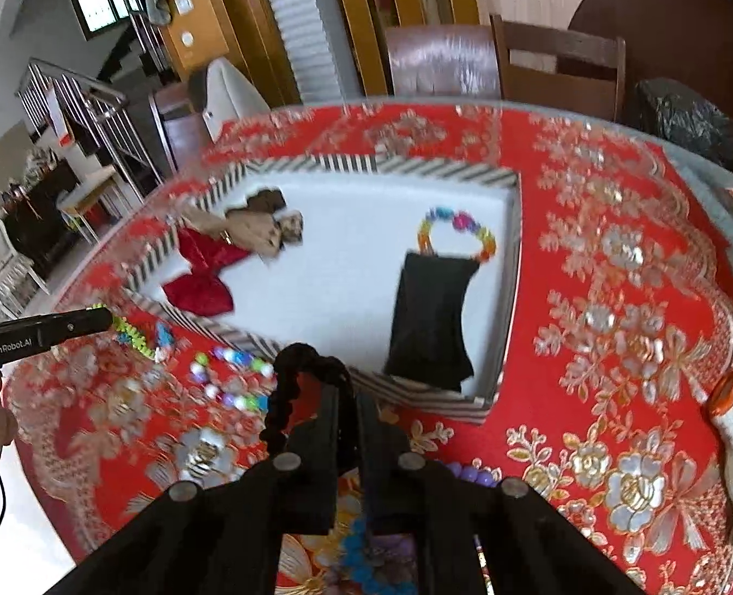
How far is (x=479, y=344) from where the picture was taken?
8.15 inches

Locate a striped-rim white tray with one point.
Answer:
[511,265]

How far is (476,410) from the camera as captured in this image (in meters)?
0.157

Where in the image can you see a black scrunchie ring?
[282, 395]

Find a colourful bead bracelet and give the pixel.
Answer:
(457, 232)

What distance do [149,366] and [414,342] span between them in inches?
8.82

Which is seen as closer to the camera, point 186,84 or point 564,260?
point 564,260

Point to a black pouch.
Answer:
(432, 314)

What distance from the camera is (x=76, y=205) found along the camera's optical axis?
171.7cm

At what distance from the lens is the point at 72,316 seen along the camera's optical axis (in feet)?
0.536

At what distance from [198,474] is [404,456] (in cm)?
16.7

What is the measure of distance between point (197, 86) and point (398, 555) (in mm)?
1251

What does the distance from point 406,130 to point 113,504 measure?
0.557 m

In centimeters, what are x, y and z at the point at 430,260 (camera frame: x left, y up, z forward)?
(-4.4, 2.6, 22.5)

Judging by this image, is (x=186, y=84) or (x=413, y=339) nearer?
(x=413, y=339)

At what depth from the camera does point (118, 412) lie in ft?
0.698

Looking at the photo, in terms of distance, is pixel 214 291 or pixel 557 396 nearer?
pixel 557 396

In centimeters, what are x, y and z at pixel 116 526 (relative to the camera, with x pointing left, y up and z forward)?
(17.7, -16.5, 14.6)

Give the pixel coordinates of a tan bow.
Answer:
[260,226]

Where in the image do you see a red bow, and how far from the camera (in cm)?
[203,273], 27.4 cm

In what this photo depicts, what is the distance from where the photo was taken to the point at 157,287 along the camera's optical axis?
11.82 inches

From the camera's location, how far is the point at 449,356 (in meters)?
0.173

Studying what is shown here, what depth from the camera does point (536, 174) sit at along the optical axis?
330mm
